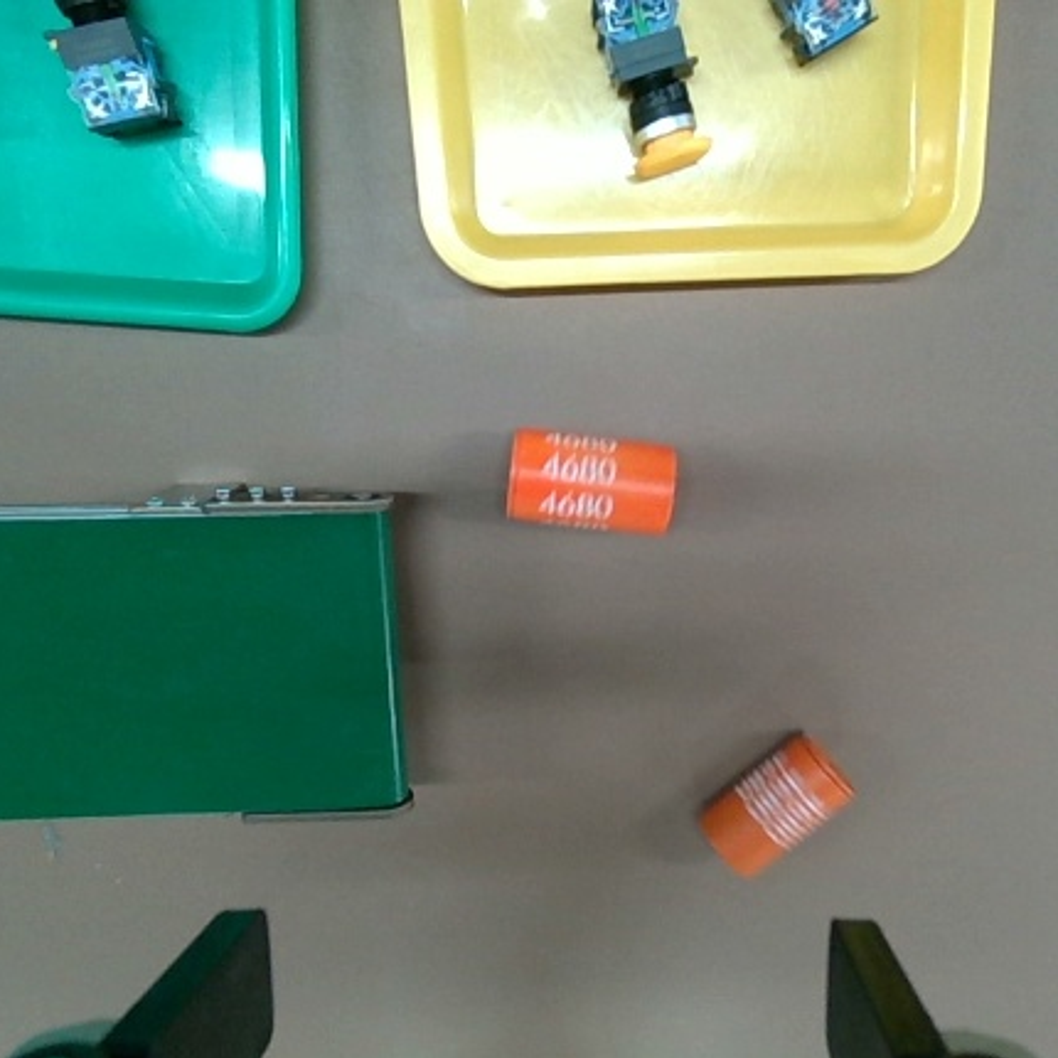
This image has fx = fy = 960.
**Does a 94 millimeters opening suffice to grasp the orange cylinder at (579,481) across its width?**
yes

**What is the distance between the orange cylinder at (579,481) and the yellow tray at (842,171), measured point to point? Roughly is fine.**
About 201 millimeters apart.

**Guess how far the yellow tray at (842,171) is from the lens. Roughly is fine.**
Around 468 millimeters.

